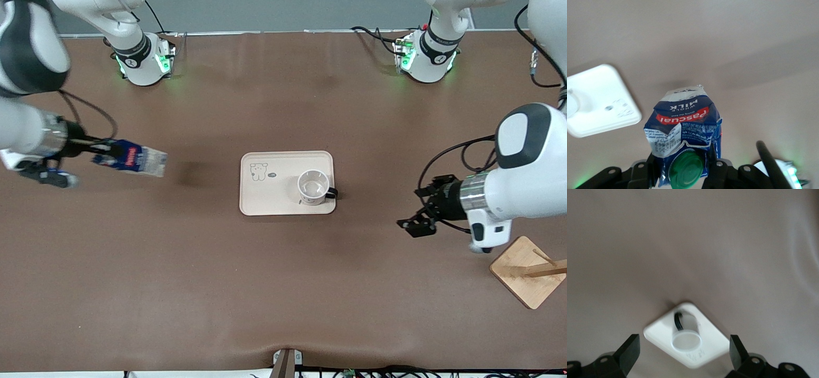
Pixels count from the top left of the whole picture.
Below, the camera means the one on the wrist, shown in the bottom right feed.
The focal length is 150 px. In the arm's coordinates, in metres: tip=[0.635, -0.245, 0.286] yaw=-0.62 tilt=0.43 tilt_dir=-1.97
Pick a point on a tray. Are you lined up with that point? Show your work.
Tray: pixel (660, 331)
Spot straight below the gripper: (678, 255)
Error right in the picture ≈ -0.087 m
Error up in the picture ≈ -0.279 m
Picture right, in the arm's axes = (cos(yaw), sin(yaw)) = (cos(-0.62), sin(-0.62)) = (0.814, -0.581)
Picture up, in the arm's axes = (-sin(yaw), cos(yaw)) = (0.581, 0.814)
Move = error right × picture right + error up × picture up = -0.087 × (0.814, -0.581) + (-0.279) × (0.581, 0.814) = (-0.233, -0.177) m
Target = tip + move = (0.635, -0.245) + (-0.233, -0.177) = (0.402, -0.422) m
Distance to move = √((-0.233)² + (-0.177)²) = 0.293 m
Lined up (within 0.02 m)? 0.293 ≥ 0.02, so no
